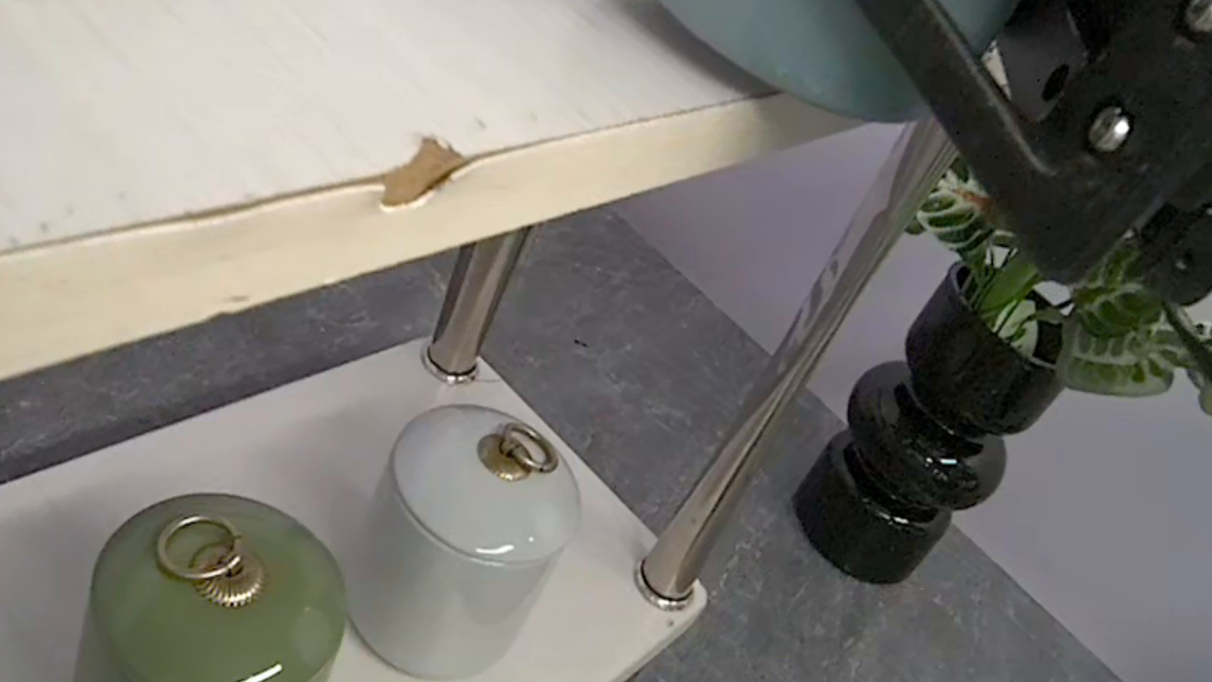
Operator: How long is the white canister at (473, 527) in reality? No need to be exact. Say it as you would aloud.
Robot: ten centimetres
Operator: How far should the jaws open to grab the white canister at (473, 527)? No need to be exact. Say it as you would aloud.
Robot: seven centimetres
